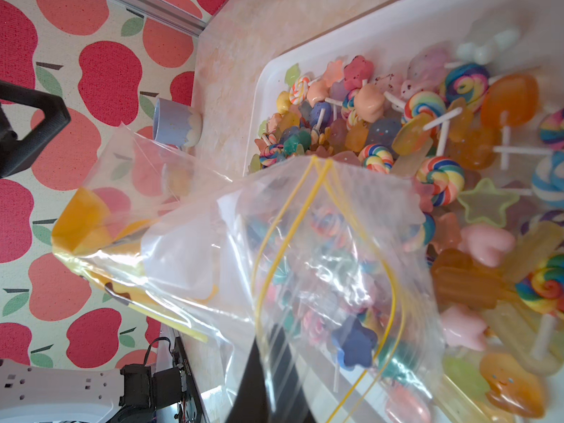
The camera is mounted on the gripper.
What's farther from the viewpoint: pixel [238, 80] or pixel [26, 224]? Pixel [26, 224].
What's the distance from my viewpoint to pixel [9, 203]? About 51 centimetres.
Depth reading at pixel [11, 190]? About 51 centimetres.
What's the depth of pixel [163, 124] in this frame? About 49 centimetres.
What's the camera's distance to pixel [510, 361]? About 12 centimetres.
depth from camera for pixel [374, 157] About 16 centimetres.
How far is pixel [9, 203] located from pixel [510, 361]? About 84 centimetres.
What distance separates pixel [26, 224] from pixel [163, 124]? About 42 centimetres.
